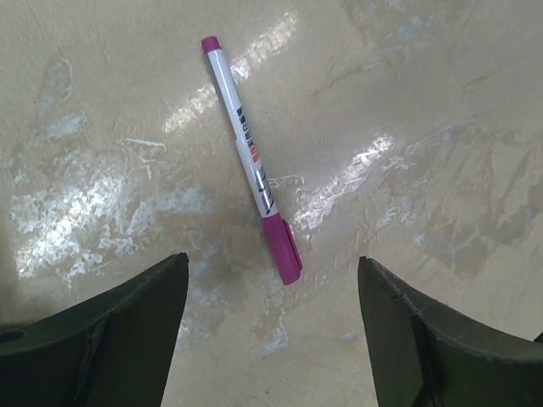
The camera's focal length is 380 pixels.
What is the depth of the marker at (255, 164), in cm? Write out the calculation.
Real span ≈ 14.0 cm
Endpoints: (211, 36), (295, 281)
Apparent span = √((295 - 211)² + (281 - 36)²) = 259 px
Depth = focal length · real span / apparent span = 380 · 14.0 / 259 = 20.5 cm
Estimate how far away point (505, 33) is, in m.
0.23
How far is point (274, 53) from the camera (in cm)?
20.9
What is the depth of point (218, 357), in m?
0.23
